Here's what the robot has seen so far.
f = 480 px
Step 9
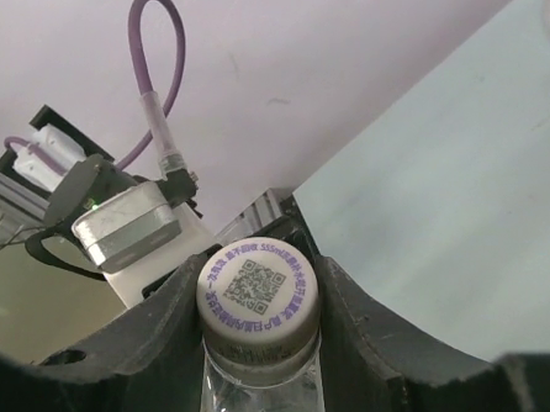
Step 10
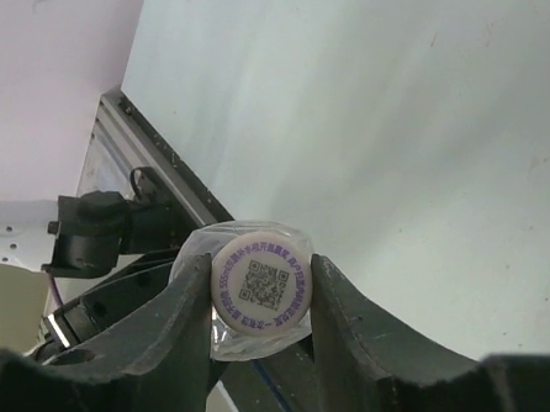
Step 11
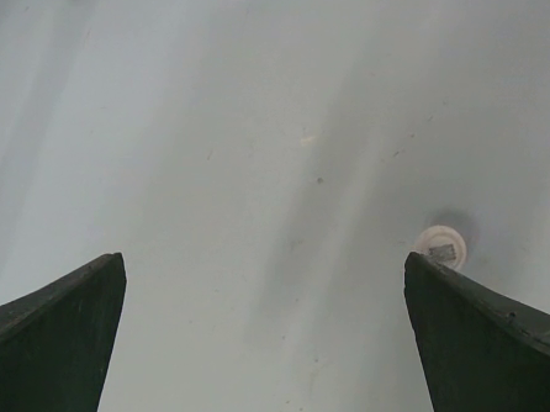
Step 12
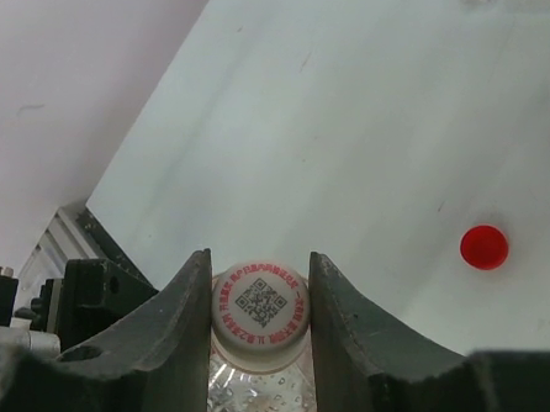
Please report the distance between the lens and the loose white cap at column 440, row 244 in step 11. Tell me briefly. Approximately 30.1cm.
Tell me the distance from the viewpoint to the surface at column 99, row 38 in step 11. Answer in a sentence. That's 51.2cm.
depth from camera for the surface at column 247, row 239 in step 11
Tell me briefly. Roughly 36.9cm from the viewpoint.
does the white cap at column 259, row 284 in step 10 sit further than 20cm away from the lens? no
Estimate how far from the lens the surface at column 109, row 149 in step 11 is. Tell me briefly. Close to 46.3cm.
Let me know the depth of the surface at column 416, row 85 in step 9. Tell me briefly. Estimated at 77.6cm.
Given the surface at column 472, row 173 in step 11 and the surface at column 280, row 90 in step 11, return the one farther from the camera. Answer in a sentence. The more distant is the surface at column 280, row 90 in step 11.
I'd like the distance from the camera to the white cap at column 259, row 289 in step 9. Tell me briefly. About 11.8cm from the camera.
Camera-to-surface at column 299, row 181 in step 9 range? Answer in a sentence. I'd estimate 89.9cm.
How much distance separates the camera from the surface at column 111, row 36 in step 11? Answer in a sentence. I'd estimate 50.4cm.
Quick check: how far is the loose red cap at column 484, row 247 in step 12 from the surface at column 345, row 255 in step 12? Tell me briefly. Estimated: 11.7cm.
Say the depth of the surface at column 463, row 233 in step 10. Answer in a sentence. It's roughly 32.3cm from the lens.
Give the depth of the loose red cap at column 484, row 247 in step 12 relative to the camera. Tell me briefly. Depth: 35.8cm.
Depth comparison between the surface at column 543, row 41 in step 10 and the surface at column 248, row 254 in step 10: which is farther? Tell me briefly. the surface at column 543, row 41 in step 10
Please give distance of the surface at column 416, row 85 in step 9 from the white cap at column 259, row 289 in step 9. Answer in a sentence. That's roughly 72.9cm.
